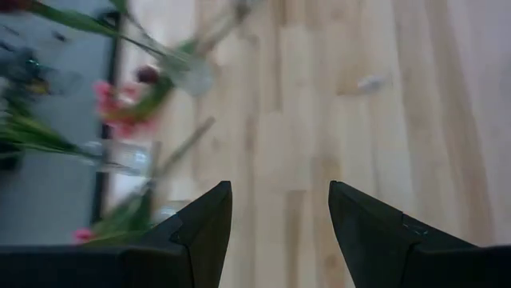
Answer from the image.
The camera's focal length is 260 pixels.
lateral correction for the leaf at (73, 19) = 21.6 centimeters left
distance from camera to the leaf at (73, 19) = 28.5 centimeters
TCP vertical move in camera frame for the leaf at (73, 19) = up
